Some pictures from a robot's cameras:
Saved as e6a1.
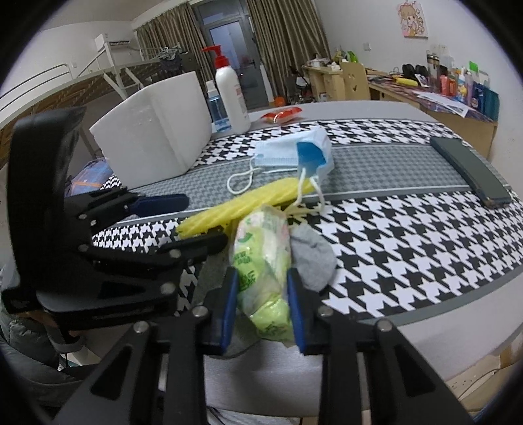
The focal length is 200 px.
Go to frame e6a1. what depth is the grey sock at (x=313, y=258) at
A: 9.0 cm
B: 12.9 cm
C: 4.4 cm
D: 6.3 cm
B: 12.9 cm
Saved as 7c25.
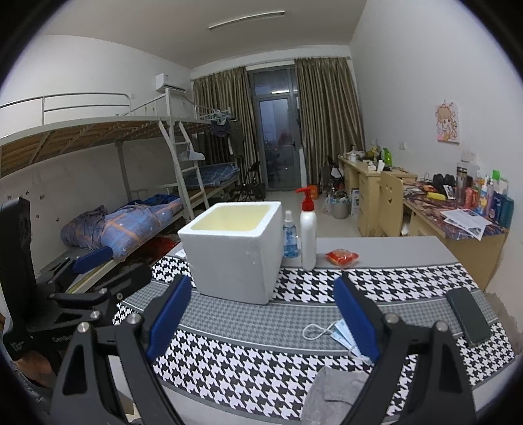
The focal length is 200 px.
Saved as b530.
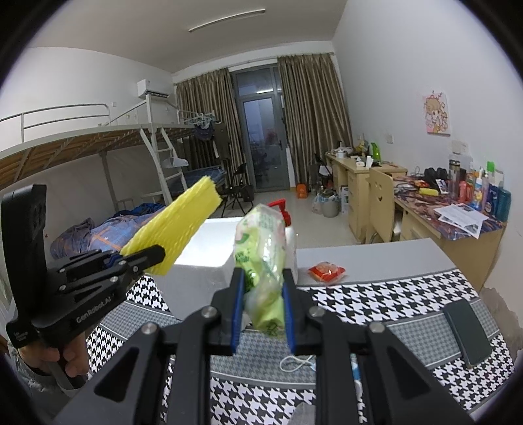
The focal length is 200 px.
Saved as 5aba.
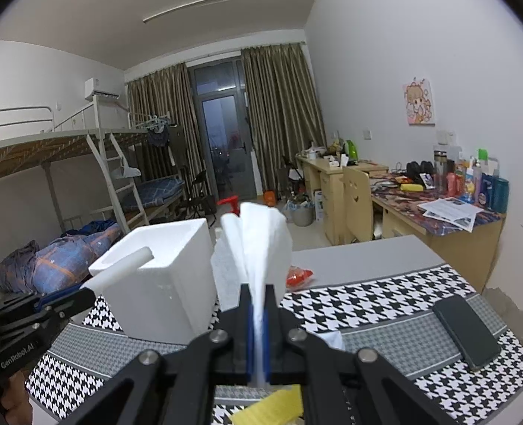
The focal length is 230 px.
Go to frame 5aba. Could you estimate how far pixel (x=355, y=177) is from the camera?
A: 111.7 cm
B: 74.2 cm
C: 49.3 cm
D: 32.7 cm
A: 111.7 cm
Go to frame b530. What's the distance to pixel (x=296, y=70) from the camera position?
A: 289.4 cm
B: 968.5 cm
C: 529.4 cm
A: 289.4 cm
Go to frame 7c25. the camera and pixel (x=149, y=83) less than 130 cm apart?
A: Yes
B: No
B: No
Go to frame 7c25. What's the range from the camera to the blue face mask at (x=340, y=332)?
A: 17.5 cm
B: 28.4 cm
B: 28.4 cm
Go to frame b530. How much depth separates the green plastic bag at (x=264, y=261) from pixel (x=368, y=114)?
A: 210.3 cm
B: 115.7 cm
A: 210.3 cm
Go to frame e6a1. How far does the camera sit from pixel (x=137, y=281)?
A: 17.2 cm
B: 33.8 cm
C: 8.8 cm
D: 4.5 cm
C: 8.8 cm
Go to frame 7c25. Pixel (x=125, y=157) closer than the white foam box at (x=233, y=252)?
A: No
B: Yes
A: No
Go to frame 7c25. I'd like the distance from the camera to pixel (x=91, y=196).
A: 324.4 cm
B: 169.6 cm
B: 169.6 cm
